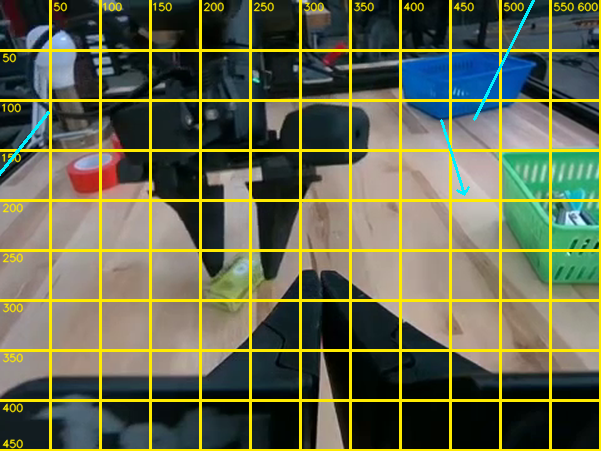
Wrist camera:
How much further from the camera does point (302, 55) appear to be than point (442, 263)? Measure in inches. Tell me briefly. 14.4 inches, approximately.
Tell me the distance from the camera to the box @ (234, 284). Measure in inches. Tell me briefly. Maybe 11.3 inches.
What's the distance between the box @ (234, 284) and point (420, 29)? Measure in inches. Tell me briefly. 154.4 inches
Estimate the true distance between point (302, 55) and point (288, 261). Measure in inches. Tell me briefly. ~18.5 inches
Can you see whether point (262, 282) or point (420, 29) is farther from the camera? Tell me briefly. The farther one is point (420, 29).
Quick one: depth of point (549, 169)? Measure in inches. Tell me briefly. Somewhere near 13.4 inches.
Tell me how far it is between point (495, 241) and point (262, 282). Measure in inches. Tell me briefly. roughly 7.5 inches
